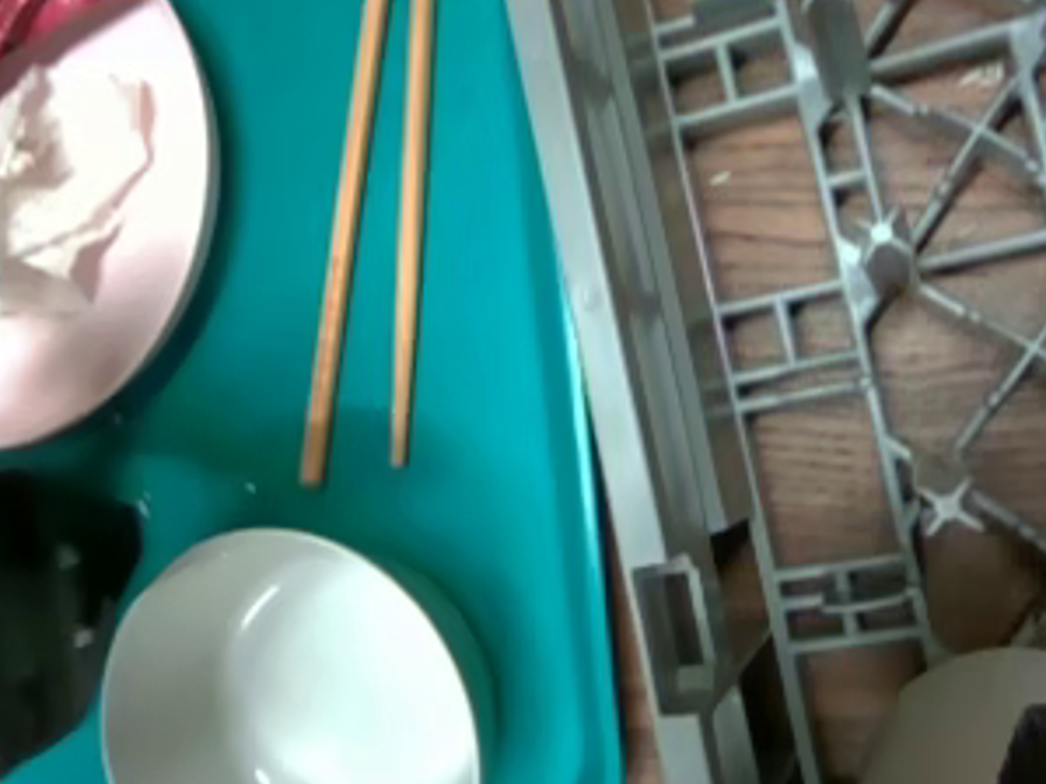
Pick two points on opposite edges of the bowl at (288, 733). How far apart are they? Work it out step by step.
Real span ≈ 10.9 cm
Edge pixels: (106, 747), (481, 747)
Span in the image = 481 − 106 = 375 px
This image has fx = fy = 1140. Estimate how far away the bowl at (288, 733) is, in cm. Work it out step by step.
Distance from the camera = focal length × real span / span in the image = 1140 × 10.9 / 375 = 33.1 cm
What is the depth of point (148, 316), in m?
0.366
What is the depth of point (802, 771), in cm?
28.8
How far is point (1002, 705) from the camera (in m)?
0.224
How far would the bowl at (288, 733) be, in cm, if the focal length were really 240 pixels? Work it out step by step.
Distance from the camera = focal length × real span / span in the image = 240 × 10.9 / 375 = 7.0 cm
